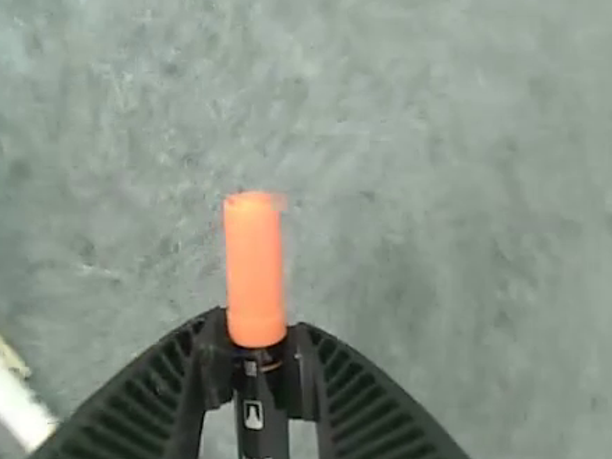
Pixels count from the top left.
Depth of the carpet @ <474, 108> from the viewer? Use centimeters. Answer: 23.6 cm
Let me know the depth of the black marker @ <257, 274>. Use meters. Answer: 0.120 m
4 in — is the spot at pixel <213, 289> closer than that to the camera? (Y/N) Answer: N
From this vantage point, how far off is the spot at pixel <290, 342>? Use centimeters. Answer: 12.5 cm
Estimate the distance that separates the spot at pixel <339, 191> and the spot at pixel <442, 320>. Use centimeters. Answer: 6.3 cm
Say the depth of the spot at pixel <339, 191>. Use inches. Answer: 8.8 in
